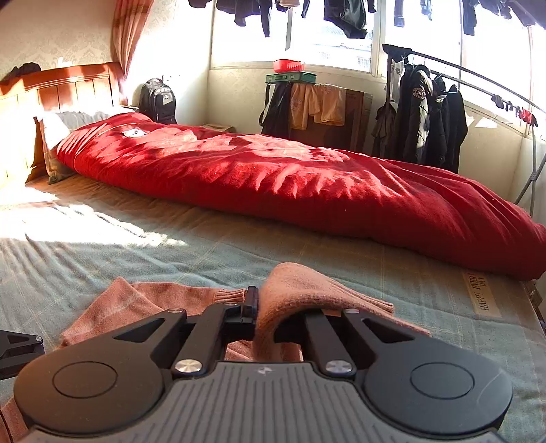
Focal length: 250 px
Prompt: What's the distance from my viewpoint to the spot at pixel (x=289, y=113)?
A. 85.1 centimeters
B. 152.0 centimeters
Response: B

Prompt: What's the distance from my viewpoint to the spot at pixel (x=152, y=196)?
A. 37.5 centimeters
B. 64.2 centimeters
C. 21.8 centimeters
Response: B

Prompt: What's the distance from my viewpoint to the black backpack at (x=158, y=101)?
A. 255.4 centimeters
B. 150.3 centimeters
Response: B

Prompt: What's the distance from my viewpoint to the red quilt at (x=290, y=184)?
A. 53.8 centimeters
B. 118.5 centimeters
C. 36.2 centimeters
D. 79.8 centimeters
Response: A

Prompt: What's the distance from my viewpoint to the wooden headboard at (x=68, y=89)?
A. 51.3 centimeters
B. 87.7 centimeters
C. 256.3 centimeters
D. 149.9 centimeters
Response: B

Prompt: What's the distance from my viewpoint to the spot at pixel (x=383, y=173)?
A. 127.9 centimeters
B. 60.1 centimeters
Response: B

